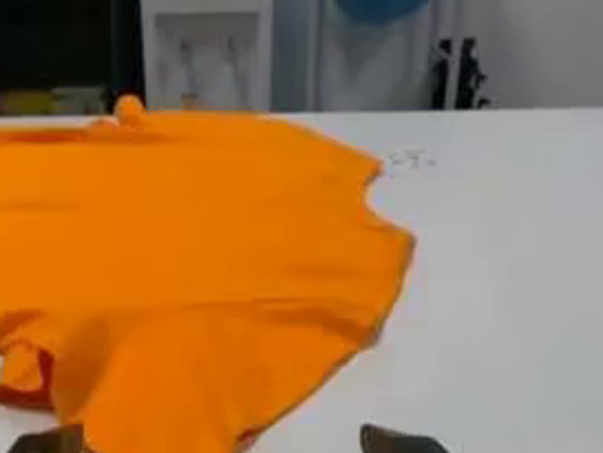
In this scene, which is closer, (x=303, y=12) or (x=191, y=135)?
(x=191, y=135)

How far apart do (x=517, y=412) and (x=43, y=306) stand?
24.4 centimetres

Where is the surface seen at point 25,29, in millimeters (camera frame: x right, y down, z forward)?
(-778, -554, 1969)

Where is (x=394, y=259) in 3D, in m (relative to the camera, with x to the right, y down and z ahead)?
(0.054, 0.021, 0.453)

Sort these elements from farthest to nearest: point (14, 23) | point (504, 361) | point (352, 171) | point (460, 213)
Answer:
point (14, 23), point (352, 171), point (460, 213), point (504, 361)

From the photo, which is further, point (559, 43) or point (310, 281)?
point (559, 43)

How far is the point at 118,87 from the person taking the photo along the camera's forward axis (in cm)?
194.4

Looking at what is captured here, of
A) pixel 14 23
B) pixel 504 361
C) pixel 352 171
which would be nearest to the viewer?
pixel 504 361

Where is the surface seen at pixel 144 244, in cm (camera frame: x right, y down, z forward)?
(-10.3, 1.1, 46.2)

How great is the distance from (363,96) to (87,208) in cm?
168.7

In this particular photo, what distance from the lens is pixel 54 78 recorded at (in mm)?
2025

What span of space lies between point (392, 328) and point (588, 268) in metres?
0.146

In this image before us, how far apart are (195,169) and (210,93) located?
1190mm

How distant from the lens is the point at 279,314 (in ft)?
1.246

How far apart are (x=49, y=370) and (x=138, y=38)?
5.795ft

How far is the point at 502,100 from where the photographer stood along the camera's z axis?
7.125 ft

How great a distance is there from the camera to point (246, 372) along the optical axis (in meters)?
0.336

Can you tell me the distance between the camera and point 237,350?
35.2cm

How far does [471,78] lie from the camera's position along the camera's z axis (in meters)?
2.029

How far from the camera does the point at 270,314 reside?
38.0cm

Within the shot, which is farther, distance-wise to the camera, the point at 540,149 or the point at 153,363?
the point at 540,149

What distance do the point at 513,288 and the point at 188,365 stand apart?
0.666 ft

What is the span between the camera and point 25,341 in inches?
13.36
